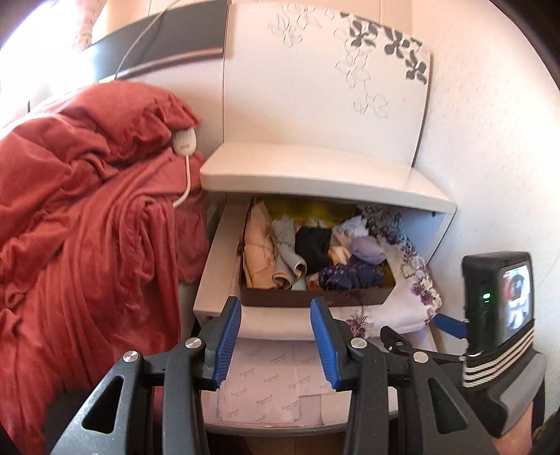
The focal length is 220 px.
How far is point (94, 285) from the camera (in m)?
0.167
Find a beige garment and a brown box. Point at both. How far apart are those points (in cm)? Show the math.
Beige garment: pixel (259, 264), depth: about 36.9 cm
Brown box: pixel (372, 296), depth: about 35.1 cm
Offset in the image plane: about 20.8 cm
Depth offset = 36.9 - 35.1 = 1.8 cm
Straight-line distance = sqrt(offset in the image plane^2 + depth offset^2) = sqrt(20.8^2 + 1.8^2) = 20.9 cm
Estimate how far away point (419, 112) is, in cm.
42.4
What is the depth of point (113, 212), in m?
0.215
